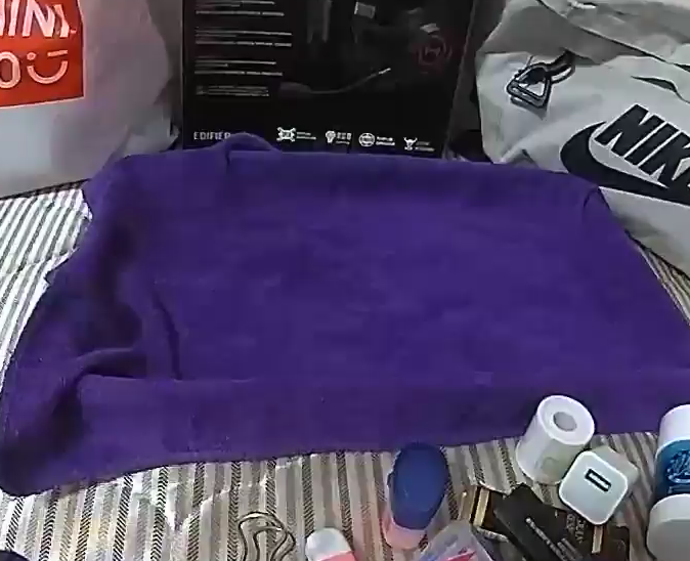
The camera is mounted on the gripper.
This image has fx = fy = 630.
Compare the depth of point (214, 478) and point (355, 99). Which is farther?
point (355, 99)
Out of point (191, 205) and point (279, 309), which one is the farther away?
point (191, 205)
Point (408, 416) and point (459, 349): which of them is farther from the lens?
point (459, 349)
